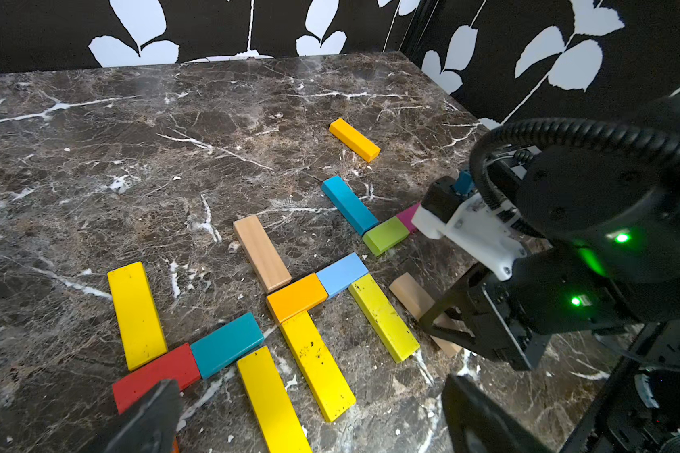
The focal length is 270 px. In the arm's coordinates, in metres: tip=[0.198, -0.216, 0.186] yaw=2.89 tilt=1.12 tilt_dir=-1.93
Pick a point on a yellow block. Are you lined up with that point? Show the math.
Yellow block: pixel (274, 414)
Spot straight below the gripper: (265, 422)
Offset right in the image ≈ 0.008 m
Offset up in the image ≈ 0.006 m
Image right, in the arm's axes = (cos(yaw), sin(yaw)) = (cos(2.89), sin(2.89)) = (-0.969, 0.249)
Image up, in the arm's axes = (-sin(yaw), cos(yaw)) = (-0.249, -0.969)
Move = offset right * image right + offset up * image up = 0.008 * (-0.969, 0.249) + 0.006 * (-0.249, -0.969) = (-0.009, -0.004) m
Goal = tip + move = (0.198, -0.216) + (-0.009, -0.004) = (0.189, -0.220) m
Distance to move = sqrt((-0.009)^2 + (-0.004)^2) = 0.010 m
Lined up (within 0.02 m)? 0.010 < 0.02, so yes
